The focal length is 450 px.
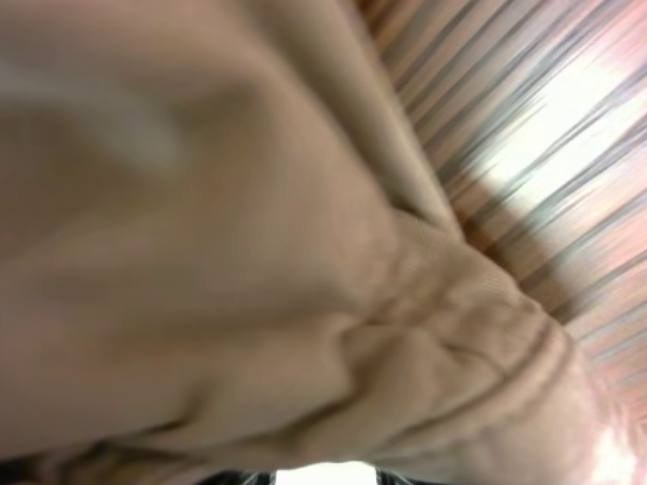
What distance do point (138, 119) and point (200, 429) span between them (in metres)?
0.05

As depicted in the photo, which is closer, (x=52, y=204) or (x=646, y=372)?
(x=52, y=204)

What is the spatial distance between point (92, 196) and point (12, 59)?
2.3 cm

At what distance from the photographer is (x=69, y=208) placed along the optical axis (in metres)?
0.07

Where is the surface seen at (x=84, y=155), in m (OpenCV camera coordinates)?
(-0.040, -0.015, 0.073)

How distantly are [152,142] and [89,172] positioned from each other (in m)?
0.01

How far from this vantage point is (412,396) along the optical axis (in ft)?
0.24

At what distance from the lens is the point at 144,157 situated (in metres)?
0.07

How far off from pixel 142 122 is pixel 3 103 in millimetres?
23

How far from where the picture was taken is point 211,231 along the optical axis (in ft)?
0.24

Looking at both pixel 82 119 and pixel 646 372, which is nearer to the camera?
pixel 82 119

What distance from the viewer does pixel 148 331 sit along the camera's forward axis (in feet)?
0.25

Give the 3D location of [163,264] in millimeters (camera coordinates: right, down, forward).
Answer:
(-26, 4, 73)

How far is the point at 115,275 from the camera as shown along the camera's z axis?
74 millimetres

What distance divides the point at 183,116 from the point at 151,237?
0.067 ft

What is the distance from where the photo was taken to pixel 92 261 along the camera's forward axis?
0.241 feet

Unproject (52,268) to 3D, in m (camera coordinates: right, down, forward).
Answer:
(-0.045, 0.004, 0.074)

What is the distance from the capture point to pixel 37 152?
0.243 feet

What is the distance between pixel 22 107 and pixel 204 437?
0.200 ft

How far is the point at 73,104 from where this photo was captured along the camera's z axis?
0.07 meters

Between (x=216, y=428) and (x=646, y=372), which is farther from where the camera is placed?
(x=646, y=372)
